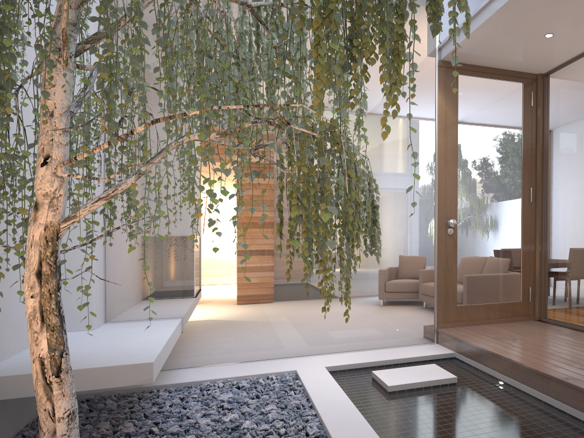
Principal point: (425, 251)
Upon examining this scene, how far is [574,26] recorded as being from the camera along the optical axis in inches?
147

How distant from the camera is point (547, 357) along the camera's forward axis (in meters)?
3.27

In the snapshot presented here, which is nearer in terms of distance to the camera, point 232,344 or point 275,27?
point 275,27

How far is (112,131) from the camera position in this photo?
3.77 ft

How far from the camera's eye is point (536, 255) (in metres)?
4.80

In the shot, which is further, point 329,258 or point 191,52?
point 329,258

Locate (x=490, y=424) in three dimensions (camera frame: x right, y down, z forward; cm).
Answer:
(36, 93, 258)

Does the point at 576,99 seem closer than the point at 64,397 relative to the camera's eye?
No

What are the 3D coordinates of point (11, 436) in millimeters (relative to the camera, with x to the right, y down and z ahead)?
(-2078, 934, 2420)

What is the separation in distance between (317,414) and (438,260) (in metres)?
2.04

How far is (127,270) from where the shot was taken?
11.4 feet

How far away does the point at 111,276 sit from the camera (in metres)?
3.45

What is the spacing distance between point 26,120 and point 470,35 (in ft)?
9.82

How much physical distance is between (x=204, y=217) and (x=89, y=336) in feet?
3.70

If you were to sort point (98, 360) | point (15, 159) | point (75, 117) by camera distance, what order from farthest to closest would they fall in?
point (98, 360) → point (75, 117) → point (15, 159)

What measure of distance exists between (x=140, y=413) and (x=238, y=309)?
1.13m

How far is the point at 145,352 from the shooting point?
8.13 feet

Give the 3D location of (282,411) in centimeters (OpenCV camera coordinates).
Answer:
(-83, 95, 283)

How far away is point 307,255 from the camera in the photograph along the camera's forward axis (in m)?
1.54

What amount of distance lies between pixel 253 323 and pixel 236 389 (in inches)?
28.7

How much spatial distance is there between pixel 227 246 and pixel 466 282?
2126mm

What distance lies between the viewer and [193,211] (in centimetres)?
364

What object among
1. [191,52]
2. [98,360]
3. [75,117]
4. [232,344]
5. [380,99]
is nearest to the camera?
[191,52]
